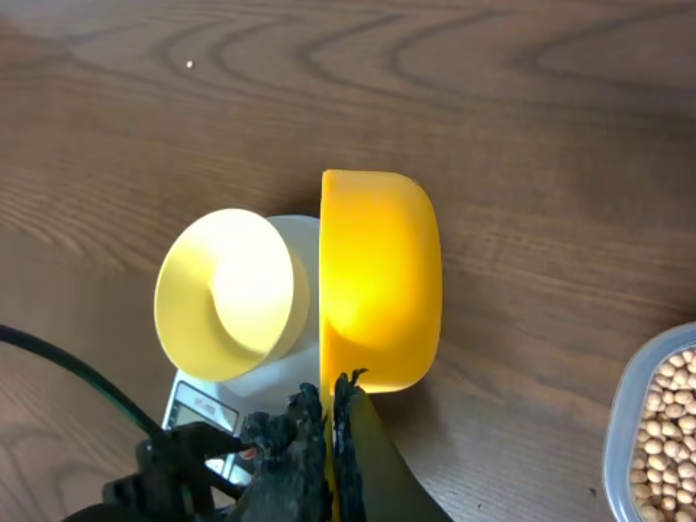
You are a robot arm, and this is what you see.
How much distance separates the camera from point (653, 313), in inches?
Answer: 11.4 inches
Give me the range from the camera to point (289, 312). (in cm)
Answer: 28.7 centimeters
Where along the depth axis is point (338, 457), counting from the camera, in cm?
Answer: 7.2 centimeters
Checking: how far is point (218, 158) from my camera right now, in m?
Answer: 0.451 meters
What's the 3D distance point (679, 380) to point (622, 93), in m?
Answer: 0.193 meters
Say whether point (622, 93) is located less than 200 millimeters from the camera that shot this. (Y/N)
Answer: N
